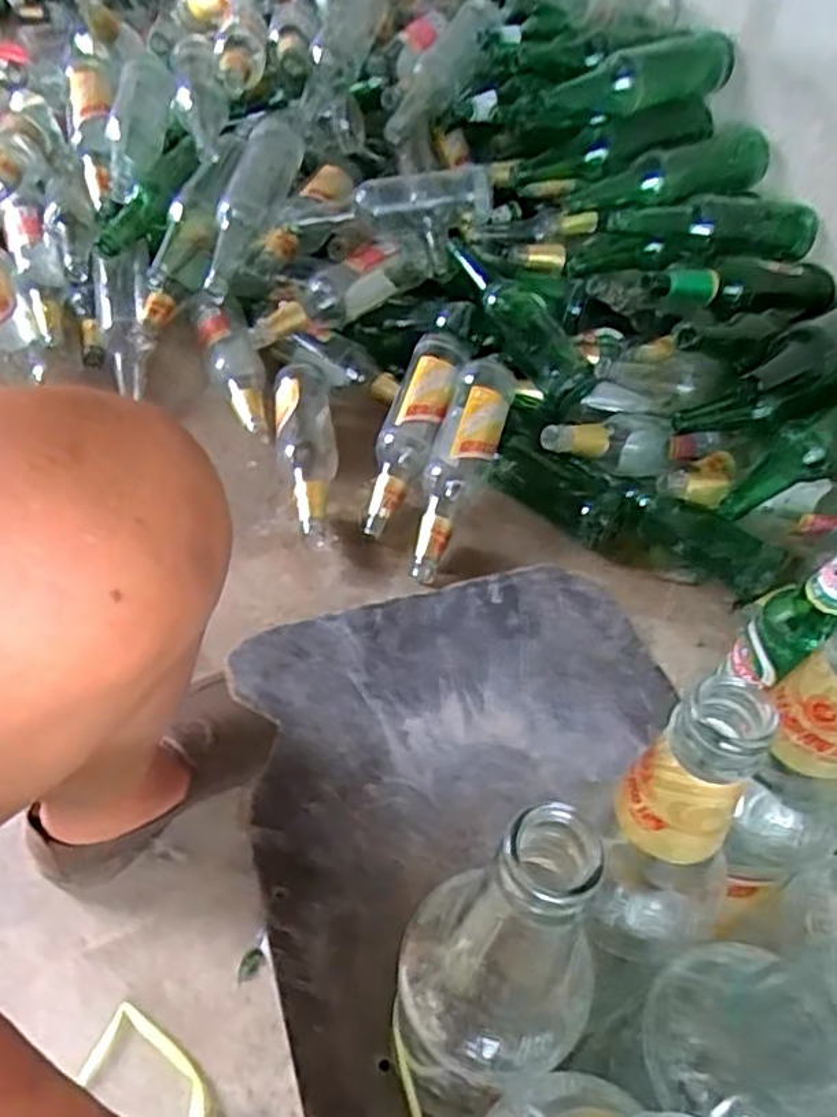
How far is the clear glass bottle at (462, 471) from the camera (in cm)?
88.8
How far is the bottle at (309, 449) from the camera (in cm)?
93.6
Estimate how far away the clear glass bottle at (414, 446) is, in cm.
92.8
